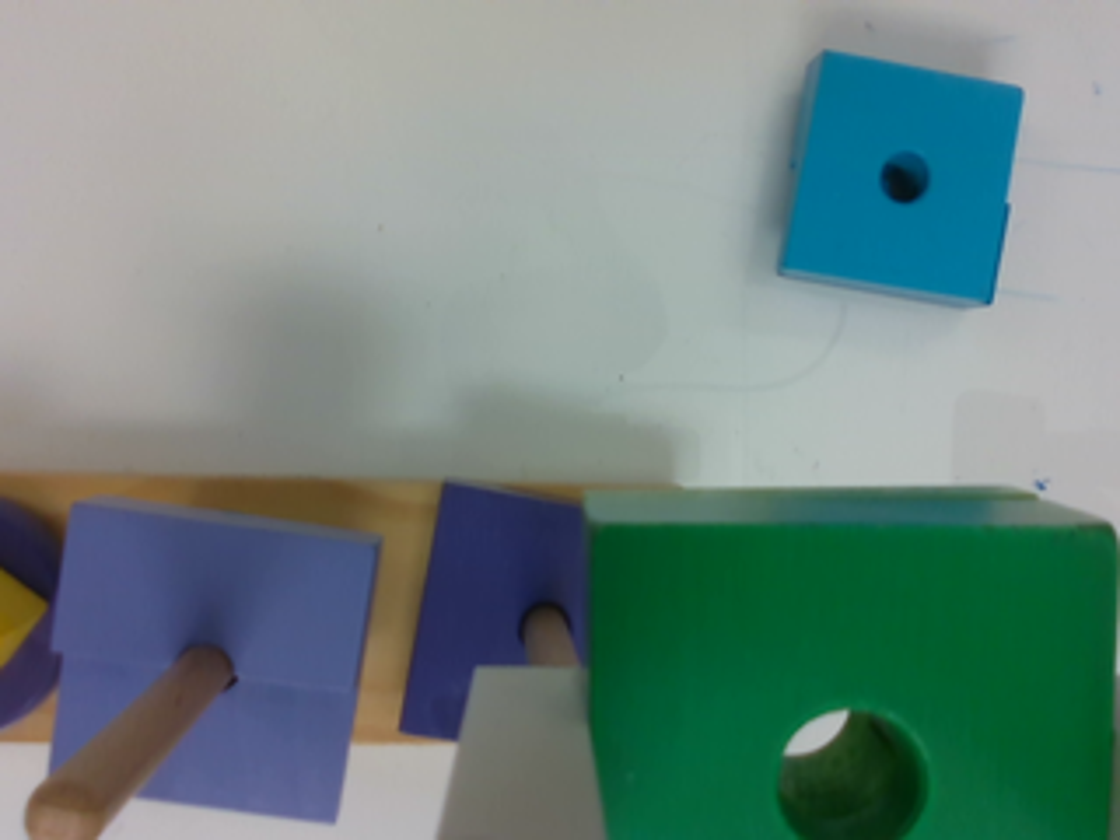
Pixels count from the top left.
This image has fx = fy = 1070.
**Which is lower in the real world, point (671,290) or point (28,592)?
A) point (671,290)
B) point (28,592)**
A) point (671,290)

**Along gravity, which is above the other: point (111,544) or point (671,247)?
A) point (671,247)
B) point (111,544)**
B) point (111,544)

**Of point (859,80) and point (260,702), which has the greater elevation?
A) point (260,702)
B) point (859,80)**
A) point (260,702)

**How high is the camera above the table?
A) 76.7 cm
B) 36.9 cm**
B) 36.9 cm

